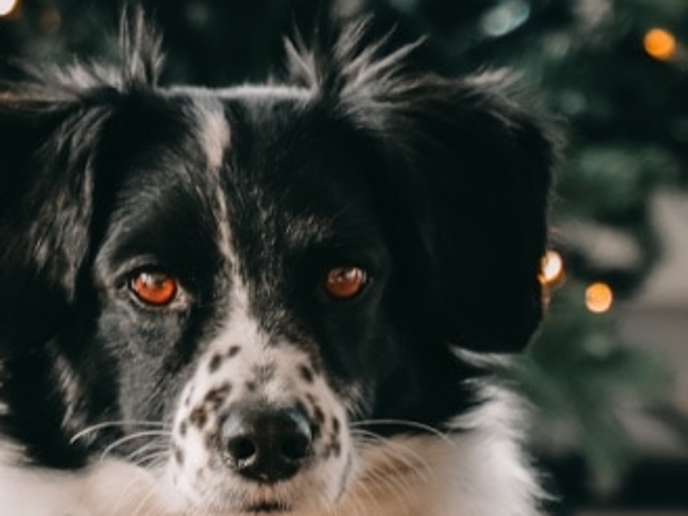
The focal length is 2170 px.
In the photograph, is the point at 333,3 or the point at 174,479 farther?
the point at 333,3

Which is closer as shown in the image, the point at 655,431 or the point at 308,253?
the point at 308,253

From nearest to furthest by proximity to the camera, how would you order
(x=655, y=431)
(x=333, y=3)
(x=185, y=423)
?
(x=185, y=423) → (x=333, y=3) → (x=655, y=431)

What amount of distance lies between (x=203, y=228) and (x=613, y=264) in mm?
1999

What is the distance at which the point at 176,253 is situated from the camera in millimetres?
1586

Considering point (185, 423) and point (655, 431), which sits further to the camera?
point (655, 431)

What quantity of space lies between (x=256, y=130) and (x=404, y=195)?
0.41 feet

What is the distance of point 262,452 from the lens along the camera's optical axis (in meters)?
1.51

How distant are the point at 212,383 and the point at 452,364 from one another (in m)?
0.25

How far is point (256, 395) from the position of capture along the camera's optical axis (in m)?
1.52

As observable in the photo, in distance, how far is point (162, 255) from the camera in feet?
5.21

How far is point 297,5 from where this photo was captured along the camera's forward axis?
10.3ft

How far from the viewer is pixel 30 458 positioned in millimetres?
1635

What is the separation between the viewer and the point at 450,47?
322 centimetres

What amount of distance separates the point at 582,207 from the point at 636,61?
0.43 metres

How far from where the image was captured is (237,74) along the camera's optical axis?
10.1 ft

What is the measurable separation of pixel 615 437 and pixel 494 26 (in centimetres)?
80

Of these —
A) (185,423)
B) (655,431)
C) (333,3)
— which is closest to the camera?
(185,423)

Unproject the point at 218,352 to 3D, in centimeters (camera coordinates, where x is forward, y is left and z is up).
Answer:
(155, 9, -7)

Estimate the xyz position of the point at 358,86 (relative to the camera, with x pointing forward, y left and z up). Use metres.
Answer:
(1.72, -0.01, 0.13)

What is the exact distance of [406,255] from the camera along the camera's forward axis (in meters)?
1.68

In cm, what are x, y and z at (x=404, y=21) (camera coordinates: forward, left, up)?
(315, -9, 34)

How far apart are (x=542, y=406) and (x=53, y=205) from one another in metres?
1.30
